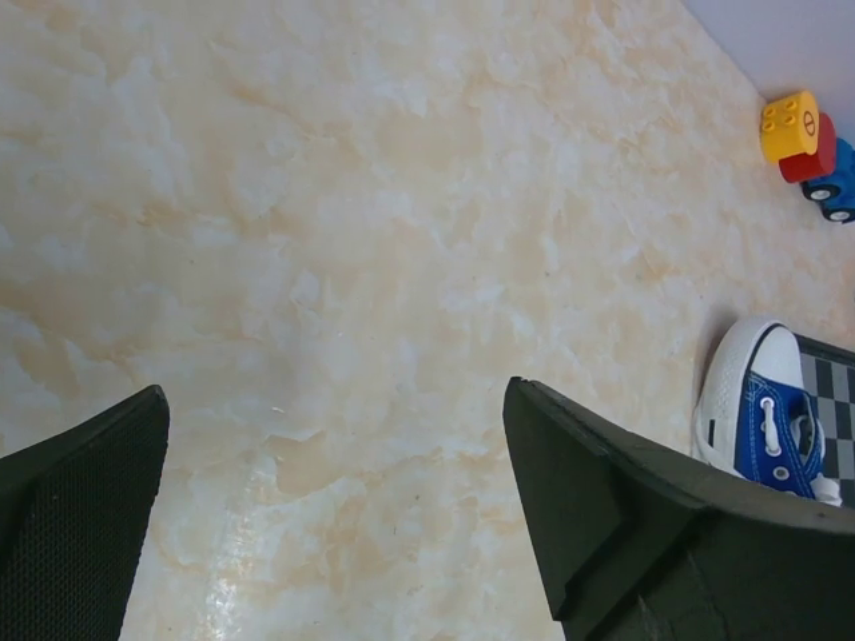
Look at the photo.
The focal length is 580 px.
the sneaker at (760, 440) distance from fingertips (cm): 42
